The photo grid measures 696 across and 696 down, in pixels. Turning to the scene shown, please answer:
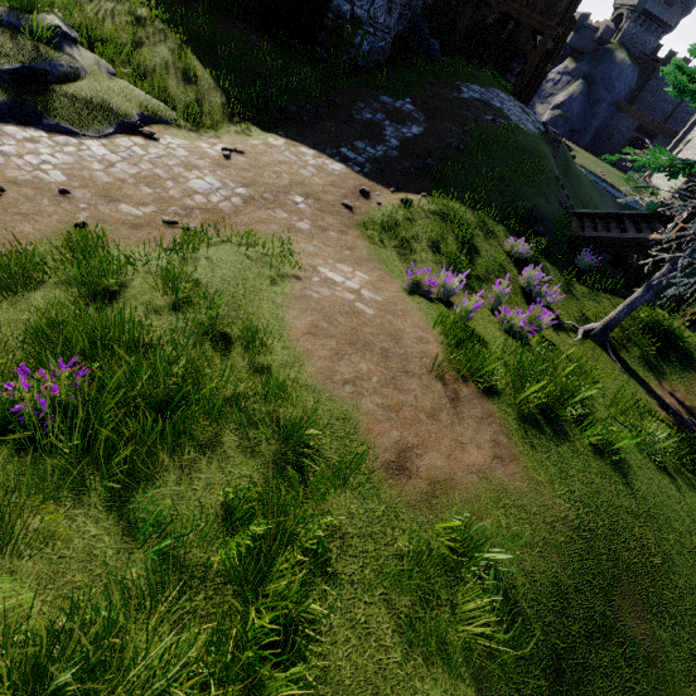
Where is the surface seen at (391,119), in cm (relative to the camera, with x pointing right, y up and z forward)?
(145, 753, 1282)

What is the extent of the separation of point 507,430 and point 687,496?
3.11 meters

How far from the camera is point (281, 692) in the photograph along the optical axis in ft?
8.22

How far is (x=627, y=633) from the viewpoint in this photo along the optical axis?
4352 millimetres

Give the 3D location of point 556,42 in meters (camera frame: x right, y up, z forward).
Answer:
(10.57, 15.48, 19.14)

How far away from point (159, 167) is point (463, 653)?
936 centimetres

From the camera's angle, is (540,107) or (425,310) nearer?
(425,310)

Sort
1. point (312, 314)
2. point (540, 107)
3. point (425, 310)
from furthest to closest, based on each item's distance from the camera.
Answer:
point (540, 107)
point (425, 310)
point (312, 314)

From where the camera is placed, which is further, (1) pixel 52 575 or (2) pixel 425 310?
(2) pixel 425 310

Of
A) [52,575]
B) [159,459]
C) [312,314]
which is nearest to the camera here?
[52,575]

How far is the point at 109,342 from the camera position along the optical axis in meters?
4.19

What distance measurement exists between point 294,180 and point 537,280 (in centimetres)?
616

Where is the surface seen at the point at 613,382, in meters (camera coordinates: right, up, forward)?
(5.37, -0.69, 7.92)

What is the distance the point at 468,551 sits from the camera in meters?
3.89

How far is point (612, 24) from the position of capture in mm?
44120

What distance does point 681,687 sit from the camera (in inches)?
171

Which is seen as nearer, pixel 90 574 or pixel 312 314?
pixel 90 574

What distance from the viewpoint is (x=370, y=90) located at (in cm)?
1355

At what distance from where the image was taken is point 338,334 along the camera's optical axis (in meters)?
5.46

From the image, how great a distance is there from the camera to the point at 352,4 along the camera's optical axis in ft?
44.9

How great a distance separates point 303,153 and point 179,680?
11.1 m

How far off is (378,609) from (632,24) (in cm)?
6635

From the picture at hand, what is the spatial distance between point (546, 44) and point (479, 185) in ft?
39.7
